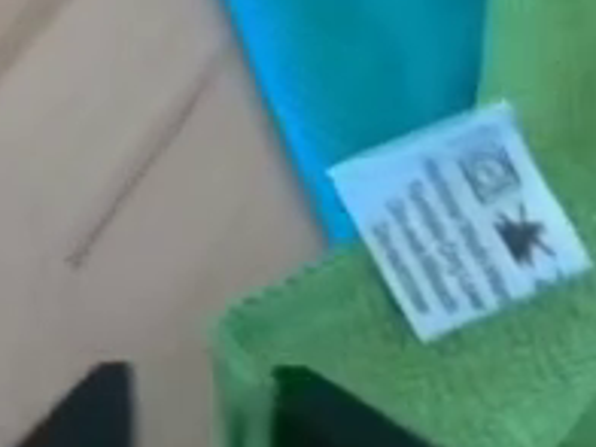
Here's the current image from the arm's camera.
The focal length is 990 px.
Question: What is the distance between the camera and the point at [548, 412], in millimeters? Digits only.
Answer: 138

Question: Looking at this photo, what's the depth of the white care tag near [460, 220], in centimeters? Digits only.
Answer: 14.3

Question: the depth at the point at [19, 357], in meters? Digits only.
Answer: 0.142

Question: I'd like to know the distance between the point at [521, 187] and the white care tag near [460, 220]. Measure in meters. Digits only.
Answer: 0.009

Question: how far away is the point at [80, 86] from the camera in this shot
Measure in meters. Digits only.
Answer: 0.153

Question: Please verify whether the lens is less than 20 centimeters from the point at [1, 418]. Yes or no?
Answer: Yes.

